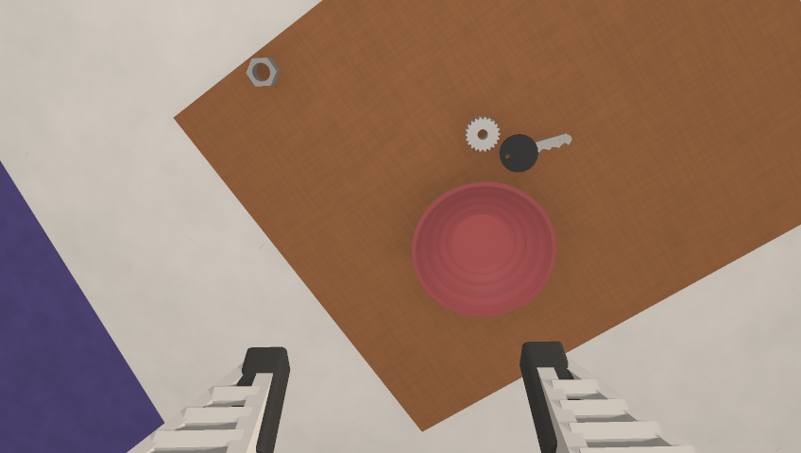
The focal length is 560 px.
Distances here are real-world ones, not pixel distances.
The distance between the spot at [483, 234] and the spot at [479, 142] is 72 millimeters.
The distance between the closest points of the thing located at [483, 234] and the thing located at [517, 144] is 18 millimeters.
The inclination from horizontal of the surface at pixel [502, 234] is 0°.
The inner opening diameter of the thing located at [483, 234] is 99 millimeters.
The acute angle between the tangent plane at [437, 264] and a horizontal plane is 35°.
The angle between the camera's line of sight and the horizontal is 72°.
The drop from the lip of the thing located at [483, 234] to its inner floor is 24 millimeters.
